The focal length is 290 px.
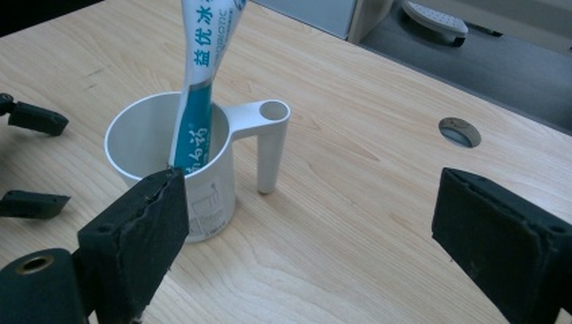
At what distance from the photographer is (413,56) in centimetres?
156.5

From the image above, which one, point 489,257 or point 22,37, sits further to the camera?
point 22,37

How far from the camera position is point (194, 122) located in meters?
0.170

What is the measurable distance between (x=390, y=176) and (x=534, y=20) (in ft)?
3.949

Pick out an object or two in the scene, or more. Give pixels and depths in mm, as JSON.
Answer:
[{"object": "toothpaste tube", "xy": [198, 87], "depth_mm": 159}, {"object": "white cup", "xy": [211, 203], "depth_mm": 196}]

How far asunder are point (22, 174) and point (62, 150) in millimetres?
37

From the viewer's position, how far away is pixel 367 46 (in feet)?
5.201

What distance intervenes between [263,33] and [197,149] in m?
0.320

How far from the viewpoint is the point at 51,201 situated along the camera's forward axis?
0.745 ft

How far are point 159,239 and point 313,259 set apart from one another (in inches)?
7.21

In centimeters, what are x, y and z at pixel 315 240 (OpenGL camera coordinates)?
(2.5, -6.7, -24.8)

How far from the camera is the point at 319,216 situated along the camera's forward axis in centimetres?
26.3

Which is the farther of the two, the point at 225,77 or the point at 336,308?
the point at 225,77

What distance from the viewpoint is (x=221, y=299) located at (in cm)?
21.5

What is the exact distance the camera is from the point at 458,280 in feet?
0.777

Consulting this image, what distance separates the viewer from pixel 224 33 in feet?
0.500

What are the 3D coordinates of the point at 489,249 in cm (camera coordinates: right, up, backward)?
(5.0, -2.1, -7.1)

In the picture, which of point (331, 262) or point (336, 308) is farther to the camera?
point (331, 262)
